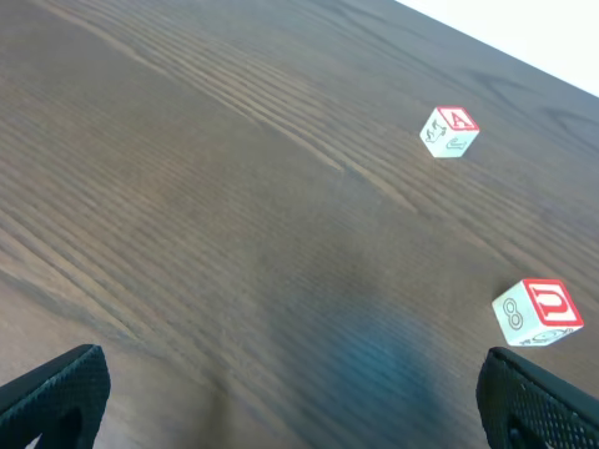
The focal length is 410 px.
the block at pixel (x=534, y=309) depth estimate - 23.0 cm
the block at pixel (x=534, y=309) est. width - 4.3 cm
